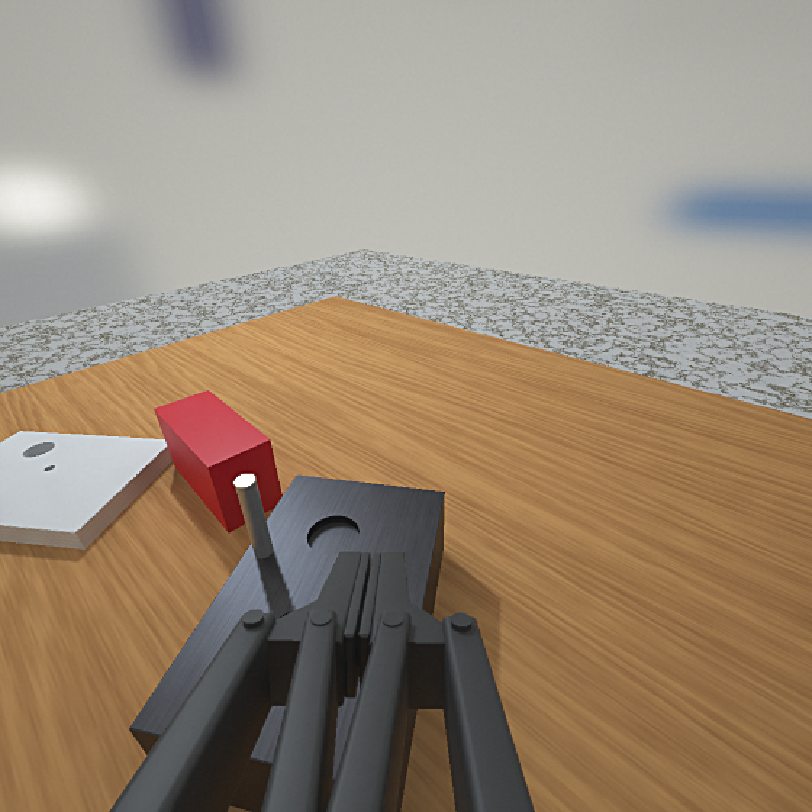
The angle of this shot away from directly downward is 60°.
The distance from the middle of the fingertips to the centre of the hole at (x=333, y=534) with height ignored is 4 inches.
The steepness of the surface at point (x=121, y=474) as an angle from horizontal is 0°.
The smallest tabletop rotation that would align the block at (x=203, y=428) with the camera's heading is 43°.
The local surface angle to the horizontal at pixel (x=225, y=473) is 90°.
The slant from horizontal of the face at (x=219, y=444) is 0°.
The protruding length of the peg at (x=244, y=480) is 2 inches.
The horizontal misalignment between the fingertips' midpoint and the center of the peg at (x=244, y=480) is 4 inches.
